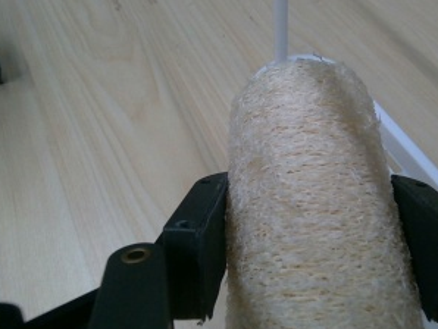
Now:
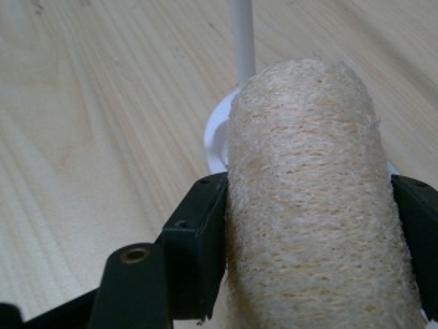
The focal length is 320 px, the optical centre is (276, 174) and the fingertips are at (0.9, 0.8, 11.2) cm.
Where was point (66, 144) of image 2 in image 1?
[140, 103]
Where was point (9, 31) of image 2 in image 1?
[96, 22]
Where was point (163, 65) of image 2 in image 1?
[213, 47]
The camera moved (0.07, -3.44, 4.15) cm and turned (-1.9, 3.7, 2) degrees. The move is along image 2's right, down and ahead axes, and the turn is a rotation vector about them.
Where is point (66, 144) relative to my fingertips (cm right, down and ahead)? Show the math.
Match in image 1: (140, 103)
Lens distortion: small
With the camera's turn undone = (140, 103) rotated by (1.9, -3.7, -2) degrees = (111, 95)
Parallax in y = 95 − 144 = -49 px
Pixels from centre = 95 − 174 = -79 px
Depth = (focal length × move down − pixels from centre × move ahead) ÷ parallax = (320 × (-3.44) − (-79) × 4.15) ÷ (-49) = (-1100.8 − (-327.85)) ÷ (-49) = -772.95 ÷ (-49) = 15.8 cm
Right of the camera = (x − centre x) × depth ÷ focal length = (66 − 276) × 15.8 ÷ 320 = -10.4 cm
Down from the camera = (y − centre y) × depth ÷ focal length = (144 − 174) × 15.8 ÷ 320 = -1.5 cm
Offset = (right, down, depth) − fingertips = (-10.4, -1.5, 15.8) − (0.9, 0.8, 11.2) = (-11.3, -2.3, 4.6) cm
Would the fingertips close on that exact spot? no
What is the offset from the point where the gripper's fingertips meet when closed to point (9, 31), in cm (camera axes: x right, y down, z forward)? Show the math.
Match in image 1: (96, 22)
Lens distortion: small
With the camera's turn undone = (96, 22) rotated by (1.9, -3.7, -2) degrees = (59, 9)
Parallax in x = 59 − 9 = 50 px
Pixels from centre = 59 − 276 = -217 px
Depth = (focal length × move right − pixels from centre × move ahead) ÷ parallax = (320 × 0.07 − (-217) × 4.15) ÷ 50 = (22.4 − (-900.55)) ÷ 50 = 922.95 ÷ 50 = 18.5 cm
Right of the camera ≈ -15.6 cm
Down from the camera ≈ -8.3 cm
Offset = (right, down, depth) − fingertips = (-15.6, -8.3, 18.5) − (0.9, 0.8, 11.2) = (-16.5, -9.1, 7.3) cm
Would the fingertips close on that exact spot? no
